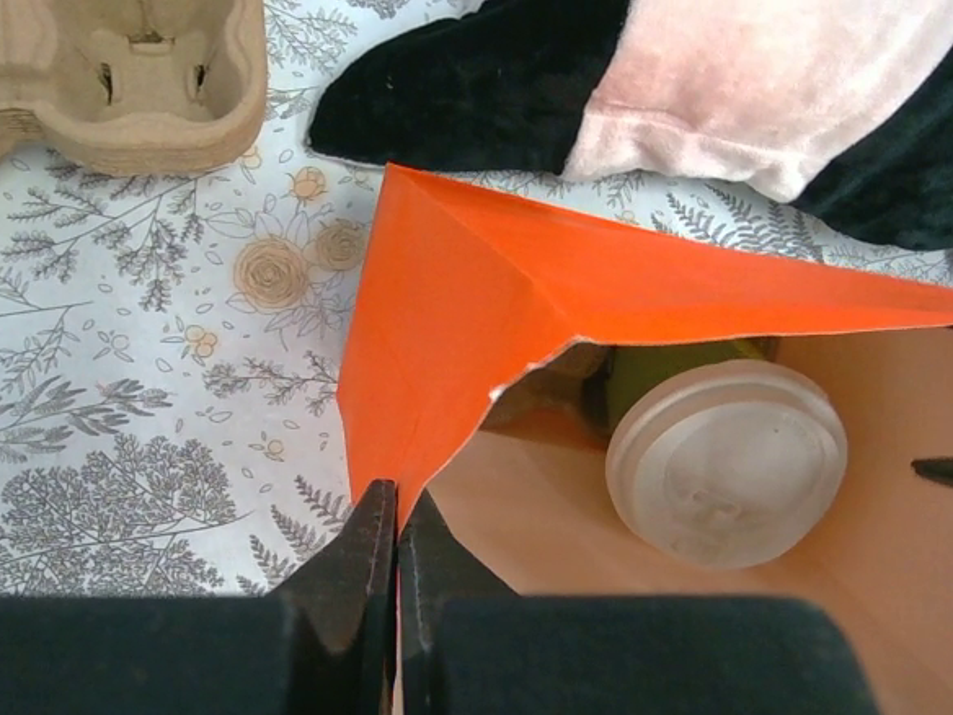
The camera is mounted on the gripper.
For my lab report, what is the width of the lid @ [726, 446]? (Unit: centimeters) Round it. Number only.
8
